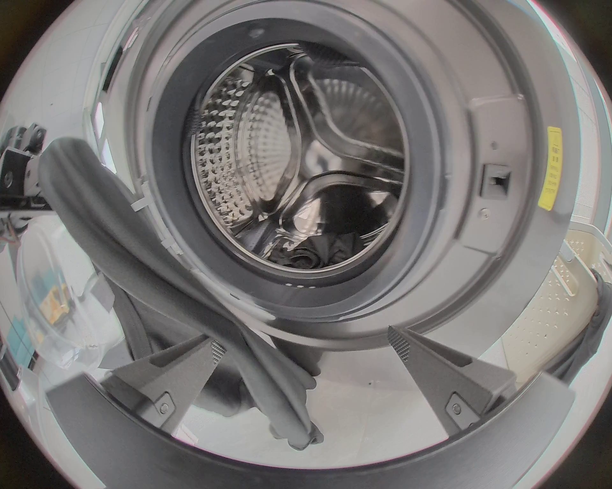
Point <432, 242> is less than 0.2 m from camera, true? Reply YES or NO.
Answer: YES
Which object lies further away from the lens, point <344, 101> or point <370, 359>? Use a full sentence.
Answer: Ranking point <344, 101> and point <370, 359> by depth, the farther comes out as point <344, 101>.
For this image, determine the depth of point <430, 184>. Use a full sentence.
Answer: The depth of point <430, 184> is 0.080 m.
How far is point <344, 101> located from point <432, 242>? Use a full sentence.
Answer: A straight line from point <344, 101> to point <432, 242> would be 0.344 m long.
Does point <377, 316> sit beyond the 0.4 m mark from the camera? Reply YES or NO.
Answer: NO
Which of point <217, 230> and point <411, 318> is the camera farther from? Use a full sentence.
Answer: Comparing how far point <217, 230> and point <411, 318> are from the camera, the farther is point <217, 230>.
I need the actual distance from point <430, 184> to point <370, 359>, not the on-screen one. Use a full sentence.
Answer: The 3D distance between point <430, 184> and point <370, 359> comes to 0.261 m.
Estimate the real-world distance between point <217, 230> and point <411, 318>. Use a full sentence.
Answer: The distance of point <217, 230> from point <411, 318> is about 0.313 m.
